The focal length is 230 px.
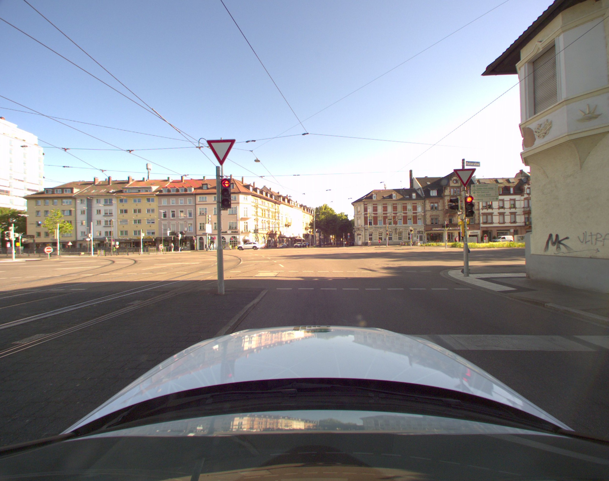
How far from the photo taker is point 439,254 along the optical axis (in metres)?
19.8

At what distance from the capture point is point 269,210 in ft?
229

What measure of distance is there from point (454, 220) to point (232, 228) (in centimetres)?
5578

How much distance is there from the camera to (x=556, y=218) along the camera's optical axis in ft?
22.3

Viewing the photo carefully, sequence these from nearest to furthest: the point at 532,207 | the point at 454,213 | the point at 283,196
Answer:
1. the point at 532,207
2. the point at 454,213
3. the point at 283,196

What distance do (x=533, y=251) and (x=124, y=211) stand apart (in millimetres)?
78894

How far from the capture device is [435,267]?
1178 centimetres

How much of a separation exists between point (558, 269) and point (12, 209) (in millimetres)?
114978

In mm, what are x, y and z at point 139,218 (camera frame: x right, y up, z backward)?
(-43387, 5204, -58474)

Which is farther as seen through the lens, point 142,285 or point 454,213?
point 454,213

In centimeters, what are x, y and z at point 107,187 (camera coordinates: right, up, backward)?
(-5485, 1397, -6217)

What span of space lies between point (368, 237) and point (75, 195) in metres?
75.4

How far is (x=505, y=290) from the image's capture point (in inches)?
254

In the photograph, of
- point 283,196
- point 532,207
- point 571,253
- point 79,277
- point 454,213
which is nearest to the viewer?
point 571,253

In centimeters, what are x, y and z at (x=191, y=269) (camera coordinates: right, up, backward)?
(-650, -164, -1263)

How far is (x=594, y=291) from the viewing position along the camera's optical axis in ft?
18.8

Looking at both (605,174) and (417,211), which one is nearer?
(605,174)

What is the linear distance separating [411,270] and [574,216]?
18.8 ft

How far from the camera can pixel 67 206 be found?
5873 cm

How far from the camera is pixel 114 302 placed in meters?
5.57

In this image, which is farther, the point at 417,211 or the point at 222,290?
the point at 417,211

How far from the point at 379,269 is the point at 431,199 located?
54.7 m

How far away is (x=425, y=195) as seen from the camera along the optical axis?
57.1 m
